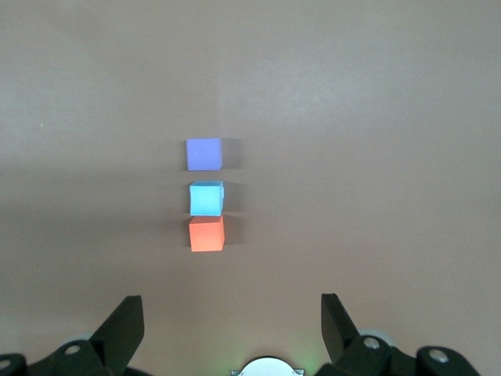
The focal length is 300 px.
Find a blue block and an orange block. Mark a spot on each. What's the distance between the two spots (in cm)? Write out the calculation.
Blue block: pixel (206, 193), depth ≈ 60.2 cm
Orange block: pixel (206, 229), depth ≈ 60.9 cm
Difference in the image plane ≈ 7.1 cm
Depth difference = 60.9 - 60.2 = 0.7 cm
Distance = √(difference in the image plane² + depth difference²) = √(7.1² + 0.7²) = 7.1 cm
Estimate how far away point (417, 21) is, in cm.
57.4
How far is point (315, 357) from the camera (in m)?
0.74
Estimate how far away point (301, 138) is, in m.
0.63
